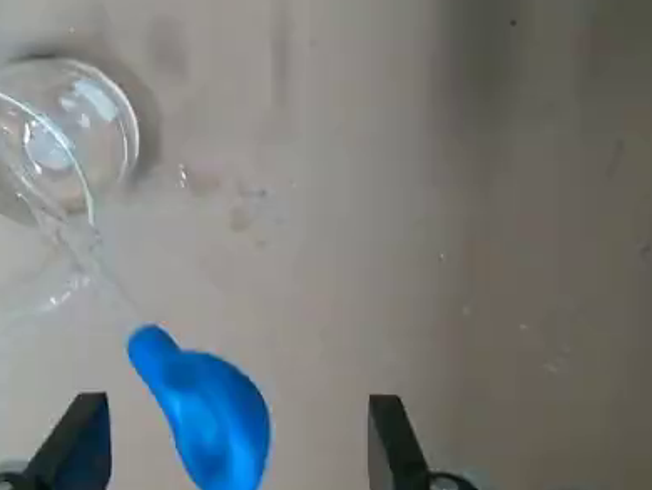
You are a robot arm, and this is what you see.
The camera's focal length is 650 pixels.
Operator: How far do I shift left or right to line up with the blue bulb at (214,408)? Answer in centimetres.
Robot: Left by 0.7 cm.
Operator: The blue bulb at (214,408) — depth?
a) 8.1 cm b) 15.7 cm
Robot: b) 15.7 cm
